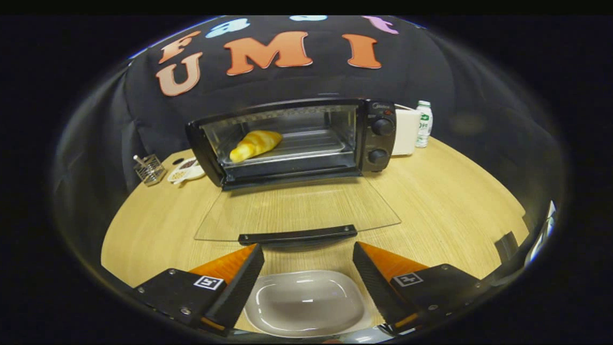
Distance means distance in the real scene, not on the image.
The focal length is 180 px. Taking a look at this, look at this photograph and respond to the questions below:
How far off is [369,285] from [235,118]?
0.313 meters

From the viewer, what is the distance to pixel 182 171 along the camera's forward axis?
1.597 ft

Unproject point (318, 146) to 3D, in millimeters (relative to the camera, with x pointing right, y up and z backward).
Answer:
(25, 59, -348)

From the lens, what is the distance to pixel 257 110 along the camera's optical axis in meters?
0.268

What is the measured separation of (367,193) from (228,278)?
274 millimetres

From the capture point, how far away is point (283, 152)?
347 mm

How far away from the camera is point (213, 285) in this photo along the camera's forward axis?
0.065m

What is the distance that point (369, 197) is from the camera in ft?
0.960

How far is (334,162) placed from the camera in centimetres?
32.6

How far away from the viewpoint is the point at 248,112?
268 mm

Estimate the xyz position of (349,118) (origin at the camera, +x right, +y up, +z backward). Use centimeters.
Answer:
(7.7, 11.2, -29.8)

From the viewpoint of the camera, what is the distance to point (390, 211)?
0.255 metres

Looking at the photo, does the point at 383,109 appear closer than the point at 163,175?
Yes

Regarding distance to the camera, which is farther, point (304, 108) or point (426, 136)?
point (426, 136)

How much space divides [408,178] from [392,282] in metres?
0.309

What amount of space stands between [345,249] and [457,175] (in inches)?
13.75

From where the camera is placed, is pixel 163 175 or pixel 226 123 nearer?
pixel 226 123

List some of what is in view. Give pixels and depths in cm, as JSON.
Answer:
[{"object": "toaster oven", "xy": [302, 142], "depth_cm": 38.5}]
